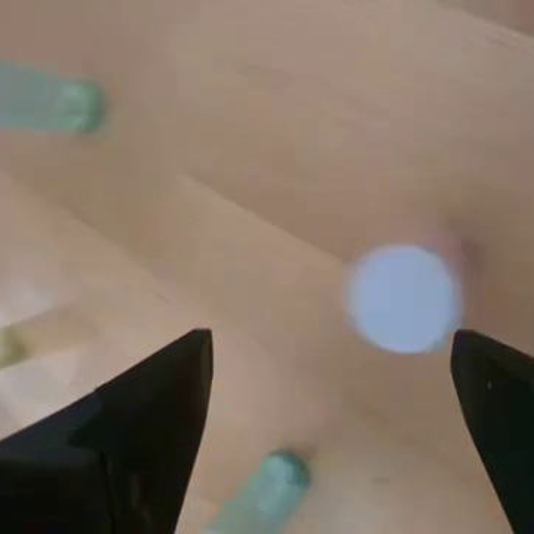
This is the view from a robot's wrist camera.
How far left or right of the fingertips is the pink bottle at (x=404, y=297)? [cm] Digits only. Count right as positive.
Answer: 1.5
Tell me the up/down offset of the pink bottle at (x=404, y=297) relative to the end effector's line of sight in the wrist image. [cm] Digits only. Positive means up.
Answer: 0.8
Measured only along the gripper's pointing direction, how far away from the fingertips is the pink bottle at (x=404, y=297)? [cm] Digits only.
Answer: 1.1
